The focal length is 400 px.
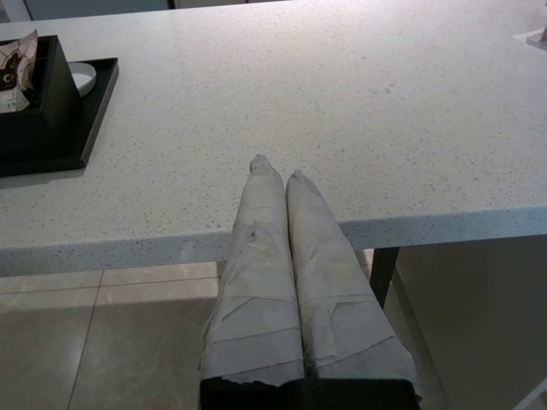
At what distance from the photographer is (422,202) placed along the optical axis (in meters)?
0.353

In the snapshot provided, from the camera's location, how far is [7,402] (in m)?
1.118

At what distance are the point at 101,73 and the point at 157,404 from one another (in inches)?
38.32

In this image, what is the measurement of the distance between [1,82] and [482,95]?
52.2 cm

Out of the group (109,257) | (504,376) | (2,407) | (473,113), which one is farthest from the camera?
(2,407)

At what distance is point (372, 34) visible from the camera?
0.589m

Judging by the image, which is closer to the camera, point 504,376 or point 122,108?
point 122,108

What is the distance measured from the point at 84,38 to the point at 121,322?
0.979 meters

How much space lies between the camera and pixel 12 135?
368 mm

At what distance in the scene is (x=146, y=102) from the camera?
1.545 feet

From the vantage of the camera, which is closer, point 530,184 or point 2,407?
point 530,184

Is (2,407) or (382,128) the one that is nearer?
(382,128)

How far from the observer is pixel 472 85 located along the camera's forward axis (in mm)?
487

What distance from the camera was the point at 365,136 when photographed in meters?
0.420

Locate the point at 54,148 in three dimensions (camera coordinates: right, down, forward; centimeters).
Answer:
(-21.8, -5.6, 38.2)

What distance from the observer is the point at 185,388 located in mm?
1148

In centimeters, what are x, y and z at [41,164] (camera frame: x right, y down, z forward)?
(-22.8, -4.0, 37.5)

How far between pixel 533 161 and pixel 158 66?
17.88 inches

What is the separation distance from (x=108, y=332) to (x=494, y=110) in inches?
49.42

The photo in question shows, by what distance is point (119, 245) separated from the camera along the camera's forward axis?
0.331 metres

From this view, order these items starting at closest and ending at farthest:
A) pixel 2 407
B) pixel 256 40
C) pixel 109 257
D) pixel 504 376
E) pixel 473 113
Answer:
pixel 109 257
pixel 473 113
pixel 256 40
pixel 504 376
pixel 2 407

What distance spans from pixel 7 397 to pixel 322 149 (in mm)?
1284

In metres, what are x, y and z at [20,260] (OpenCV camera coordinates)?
(-0.221, 0.048, 0.331)
